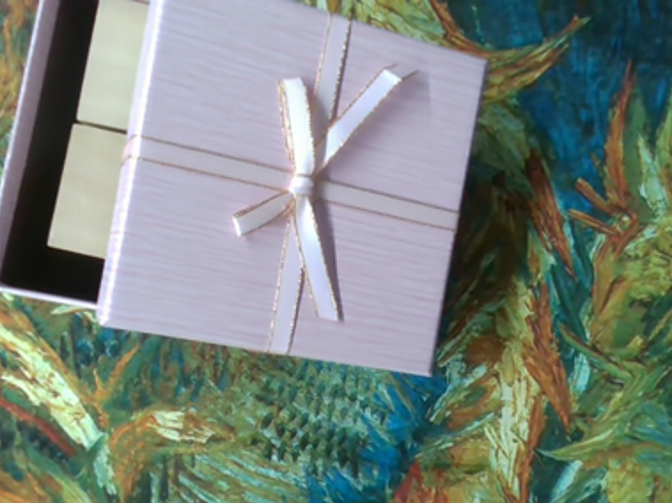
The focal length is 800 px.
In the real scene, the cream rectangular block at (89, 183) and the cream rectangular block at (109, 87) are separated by 1.8 in, point to point.
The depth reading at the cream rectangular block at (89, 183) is 14.4 in.
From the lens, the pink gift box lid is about 13.1 in away.
